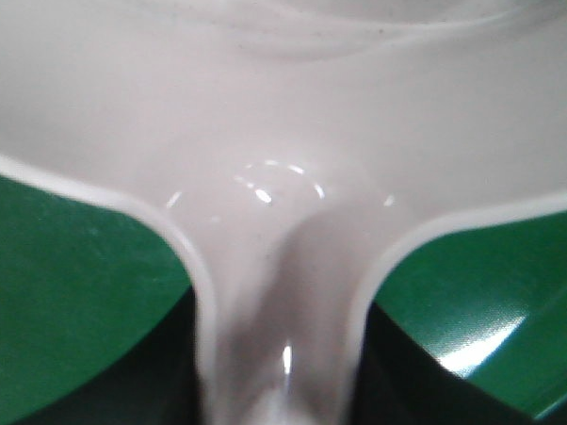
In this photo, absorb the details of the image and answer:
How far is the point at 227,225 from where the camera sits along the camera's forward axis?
11.3cm

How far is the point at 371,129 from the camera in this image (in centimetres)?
12.0

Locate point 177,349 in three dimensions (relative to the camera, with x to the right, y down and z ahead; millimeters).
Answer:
(-20, 25, 87)

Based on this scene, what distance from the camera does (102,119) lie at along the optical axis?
109 millimetres

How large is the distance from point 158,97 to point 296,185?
0.136 ft

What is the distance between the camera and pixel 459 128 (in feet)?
0.389

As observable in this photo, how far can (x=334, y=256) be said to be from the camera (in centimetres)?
11.0

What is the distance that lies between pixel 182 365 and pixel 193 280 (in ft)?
0.158

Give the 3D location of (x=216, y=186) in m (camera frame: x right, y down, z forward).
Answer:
(-0.017, -0.006, 0.113)

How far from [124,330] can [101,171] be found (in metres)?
0.087

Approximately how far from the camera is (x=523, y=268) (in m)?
0.170

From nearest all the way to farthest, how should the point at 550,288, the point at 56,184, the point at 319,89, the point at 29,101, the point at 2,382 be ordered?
the point at 29,101, the point at 319,89, the point at 56,184, the point at 550,288, the point at 2,382

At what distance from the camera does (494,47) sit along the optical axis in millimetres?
126

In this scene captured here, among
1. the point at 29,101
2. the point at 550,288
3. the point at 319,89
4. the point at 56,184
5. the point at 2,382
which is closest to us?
the point at 29,101

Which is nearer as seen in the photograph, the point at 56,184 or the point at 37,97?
the point at 37,97

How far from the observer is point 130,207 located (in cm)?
15.1

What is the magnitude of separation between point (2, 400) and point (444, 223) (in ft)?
0.660

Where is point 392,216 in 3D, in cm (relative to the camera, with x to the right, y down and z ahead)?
(2.8, 0.1, 12.2)

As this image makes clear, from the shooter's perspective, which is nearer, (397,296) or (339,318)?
(339,318)

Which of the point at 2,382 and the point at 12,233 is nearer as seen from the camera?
the point at 12,233

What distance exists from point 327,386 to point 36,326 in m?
0.141

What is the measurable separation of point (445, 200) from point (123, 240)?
0.108 metres

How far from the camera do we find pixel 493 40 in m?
0.126
